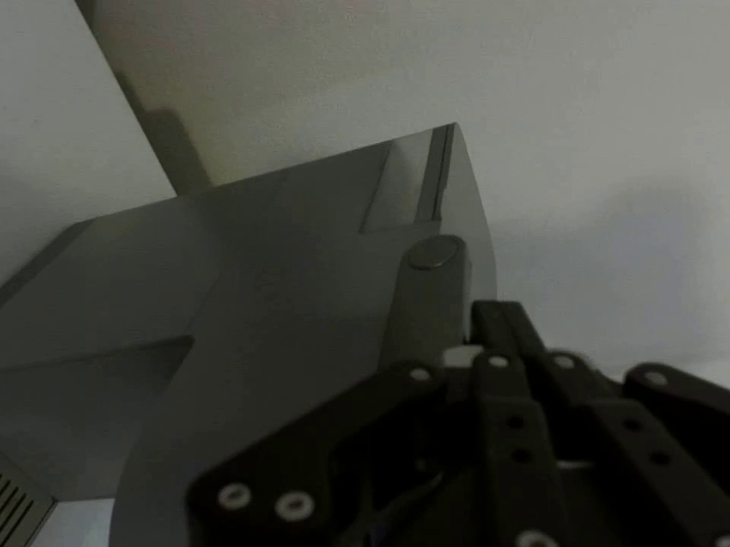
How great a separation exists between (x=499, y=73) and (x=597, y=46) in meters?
0.11

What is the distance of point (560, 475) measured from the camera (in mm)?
85

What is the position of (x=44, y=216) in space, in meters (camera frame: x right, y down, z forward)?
(-0.231, -0.041, 0.421)

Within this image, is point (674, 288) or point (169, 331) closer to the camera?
point (169, 331)

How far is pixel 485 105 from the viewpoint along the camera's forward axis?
648mm

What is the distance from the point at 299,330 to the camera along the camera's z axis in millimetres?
223

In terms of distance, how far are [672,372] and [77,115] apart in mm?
484

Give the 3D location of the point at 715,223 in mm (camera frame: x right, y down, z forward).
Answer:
(440, -63, 673)

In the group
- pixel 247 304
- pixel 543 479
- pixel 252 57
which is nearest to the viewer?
pixel 543 479

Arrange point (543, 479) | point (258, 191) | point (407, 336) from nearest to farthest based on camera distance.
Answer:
1. point (543, 479)
2. point (407, 336)
3. point (258, 191)

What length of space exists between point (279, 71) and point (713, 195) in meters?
0.55

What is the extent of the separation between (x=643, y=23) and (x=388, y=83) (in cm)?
28.3

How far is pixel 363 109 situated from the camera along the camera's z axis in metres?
0.68

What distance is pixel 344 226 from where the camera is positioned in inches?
11.19

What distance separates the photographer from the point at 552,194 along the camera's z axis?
685 millimetres

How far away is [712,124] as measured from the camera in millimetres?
616

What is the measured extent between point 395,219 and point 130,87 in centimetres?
57.0

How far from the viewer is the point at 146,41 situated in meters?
0.68

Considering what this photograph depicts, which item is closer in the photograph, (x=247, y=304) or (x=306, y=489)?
(x=306, y=489)

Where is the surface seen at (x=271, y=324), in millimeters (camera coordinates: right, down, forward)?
(-39, 21, 235)

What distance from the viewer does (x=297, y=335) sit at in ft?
0.73

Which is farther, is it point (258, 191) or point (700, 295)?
point (700, 295)

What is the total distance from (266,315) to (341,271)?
0.123 feet
